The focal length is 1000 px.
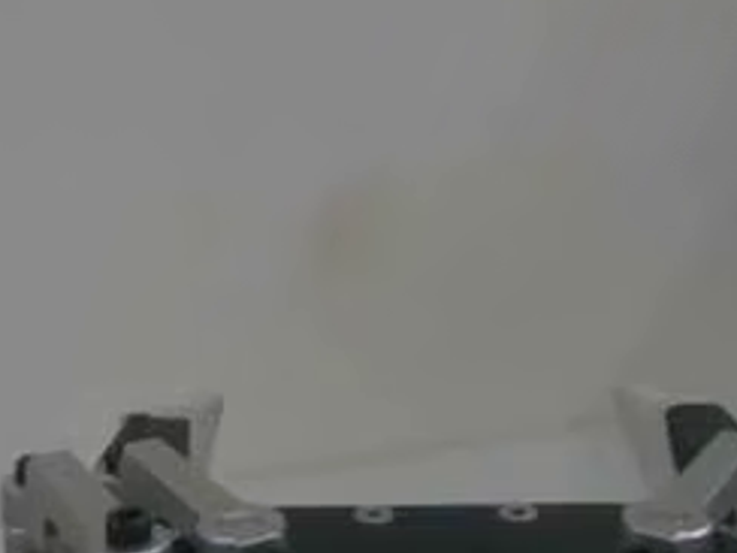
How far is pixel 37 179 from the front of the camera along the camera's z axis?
1.876 feet

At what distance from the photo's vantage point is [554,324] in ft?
2.015

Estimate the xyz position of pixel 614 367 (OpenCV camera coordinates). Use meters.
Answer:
(0.152, 0.055, 0.623)

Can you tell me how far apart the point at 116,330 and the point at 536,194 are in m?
0.262

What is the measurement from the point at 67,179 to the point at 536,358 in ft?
0.981

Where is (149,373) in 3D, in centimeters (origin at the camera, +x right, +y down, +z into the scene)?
(-13.1, 5.7, 60.4)

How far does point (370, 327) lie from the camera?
0.607 metres

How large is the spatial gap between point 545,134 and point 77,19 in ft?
0.914

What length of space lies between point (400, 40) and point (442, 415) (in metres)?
0.229

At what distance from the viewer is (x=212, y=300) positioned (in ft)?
1.956

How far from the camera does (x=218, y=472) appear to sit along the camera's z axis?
2.037 feet

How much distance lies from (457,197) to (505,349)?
0.099 meters

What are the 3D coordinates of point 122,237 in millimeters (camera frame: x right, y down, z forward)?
(-144, -24, 583)

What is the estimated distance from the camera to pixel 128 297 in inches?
23.33

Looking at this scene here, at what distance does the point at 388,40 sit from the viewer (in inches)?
22.36

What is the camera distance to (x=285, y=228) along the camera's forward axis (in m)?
0.589

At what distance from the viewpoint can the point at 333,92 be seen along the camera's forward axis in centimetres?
57.2

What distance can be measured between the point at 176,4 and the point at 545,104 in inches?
8.72
